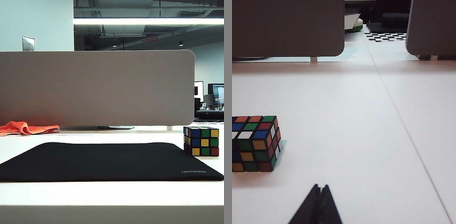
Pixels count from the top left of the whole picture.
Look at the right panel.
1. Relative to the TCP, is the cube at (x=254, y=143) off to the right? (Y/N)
N
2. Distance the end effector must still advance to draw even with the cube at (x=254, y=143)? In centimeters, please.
Roughly 14.6 cm.
